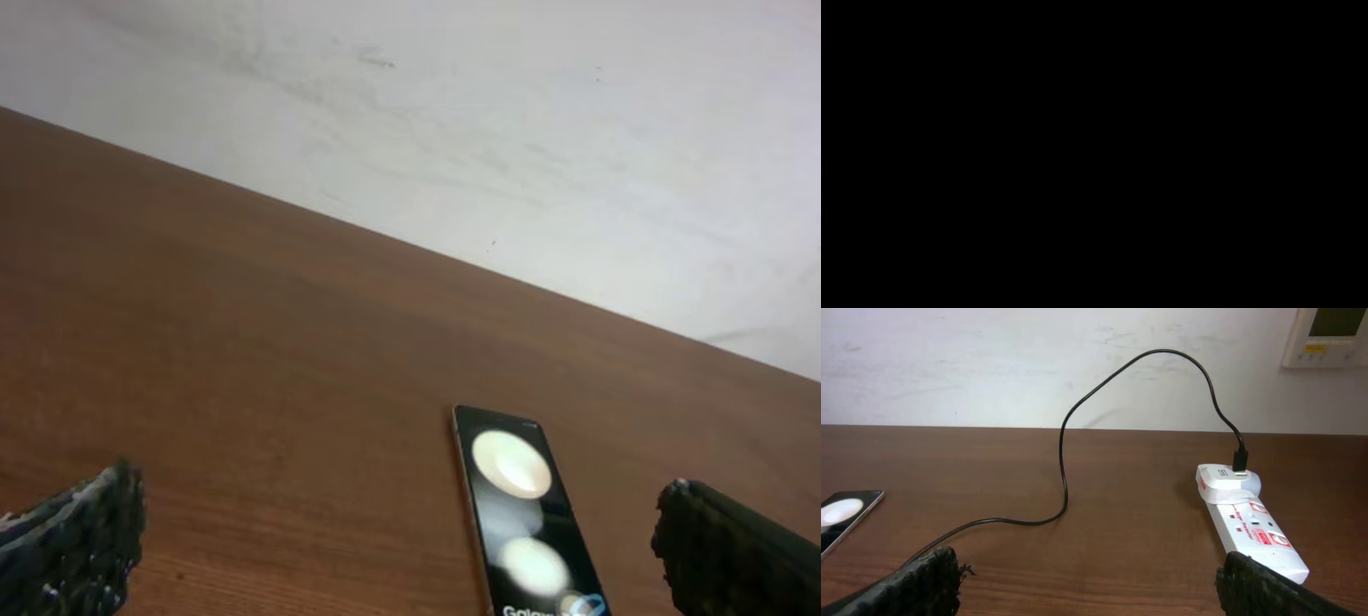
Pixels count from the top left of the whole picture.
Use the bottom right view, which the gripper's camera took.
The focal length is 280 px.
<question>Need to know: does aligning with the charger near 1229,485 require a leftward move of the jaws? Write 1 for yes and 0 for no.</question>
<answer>0</answer>
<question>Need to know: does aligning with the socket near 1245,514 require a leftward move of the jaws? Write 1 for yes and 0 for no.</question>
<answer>0</answer>
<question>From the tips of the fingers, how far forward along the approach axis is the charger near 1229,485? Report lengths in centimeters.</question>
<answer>Around 22.6 cm forward.</answer>
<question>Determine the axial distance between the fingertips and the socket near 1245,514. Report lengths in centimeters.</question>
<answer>Roughly 20.6 cm.</answer>
